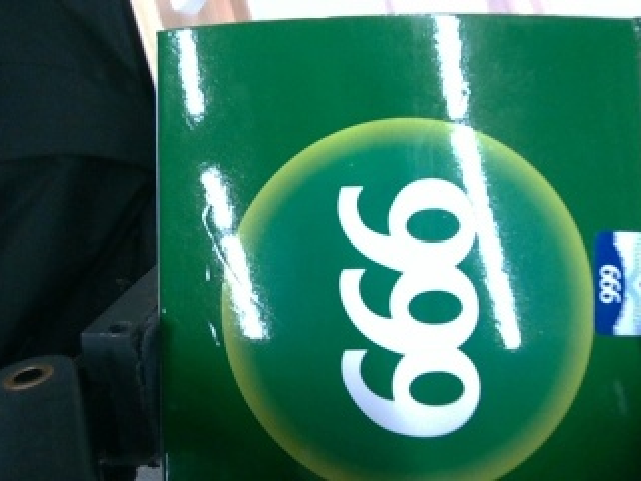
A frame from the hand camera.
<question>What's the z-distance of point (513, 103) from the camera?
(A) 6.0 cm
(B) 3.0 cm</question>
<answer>A</answer>
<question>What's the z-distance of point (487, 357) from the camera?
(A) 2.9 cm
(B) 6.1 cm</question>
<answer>B</answer>
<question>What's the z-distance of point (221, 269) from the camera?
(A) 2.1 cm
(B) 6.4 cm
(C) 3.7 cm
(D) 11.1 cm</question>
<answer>B</answer>
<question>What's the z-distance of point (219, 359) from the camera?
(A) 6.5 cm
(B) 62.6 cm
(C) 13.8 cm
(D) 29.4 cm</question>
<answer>A</answer>
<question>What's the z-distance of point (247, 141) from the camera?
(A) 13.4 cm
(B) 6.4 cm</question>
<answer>B</answer>
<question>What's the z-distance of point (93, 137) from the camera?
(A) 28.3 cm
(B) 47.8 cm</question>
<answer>A</answer>
